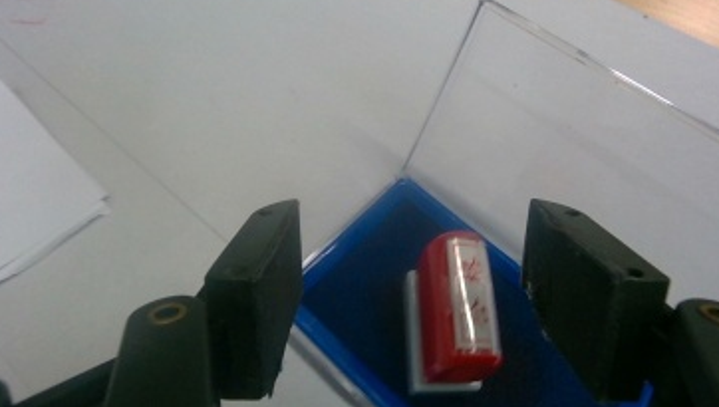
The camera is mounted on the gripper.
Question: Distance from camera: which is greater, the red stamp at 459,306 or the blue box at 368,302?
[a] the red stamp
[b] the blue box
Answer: [b]

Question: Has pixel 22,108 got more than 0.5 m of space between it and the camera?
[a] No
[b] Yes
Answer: [a]

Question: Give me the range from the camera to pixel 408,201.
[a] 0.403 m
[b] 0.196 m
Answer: [b]

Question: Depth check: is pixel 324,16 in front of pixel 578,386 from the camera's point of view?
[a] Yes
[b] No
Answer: [b]

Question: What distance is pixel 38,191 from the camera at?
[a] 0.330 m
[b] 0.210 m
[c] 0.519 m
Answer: [b]

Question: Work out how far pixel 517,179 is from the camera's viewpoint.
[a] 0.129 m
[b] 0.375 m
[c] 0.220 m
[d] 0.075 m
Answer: [c]

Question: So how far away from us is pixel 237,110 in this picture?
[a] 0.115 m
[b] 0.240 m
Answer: [b]

